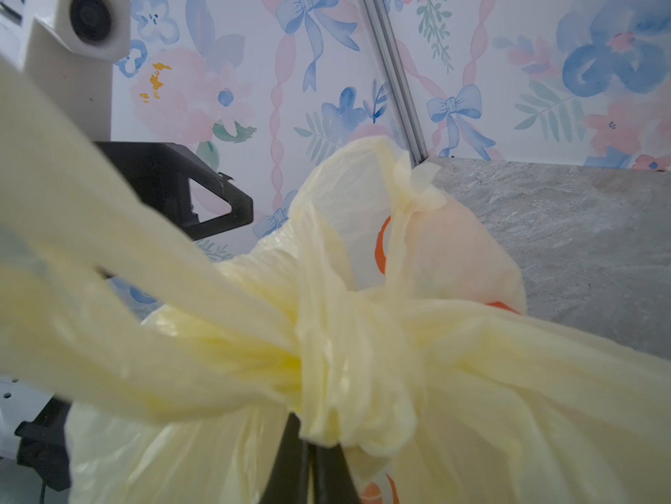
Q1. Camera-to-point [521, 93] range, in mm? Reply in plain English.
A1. In this image, the depth of point [521, 93] is roughly 480 millimetres.

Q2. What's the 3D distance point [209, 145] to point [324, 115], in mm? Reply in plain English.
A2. The actual distance between point [209, 145] and point [324, 115] is close to 259 millimetres.

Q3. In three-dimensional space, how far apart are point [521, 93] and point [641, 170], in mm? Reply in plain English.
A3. A string stretched from point [521, 93] to point [641, 170] would measure 191 millimetres.

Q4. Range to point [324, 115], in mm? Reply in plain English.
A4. Point [324, 115] lies at roughly 637 millimetres from the camera.

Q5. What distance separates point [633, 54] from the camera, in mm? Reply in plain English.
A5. From the look of it, point [633, 54] is 359 millimetres from the camera.

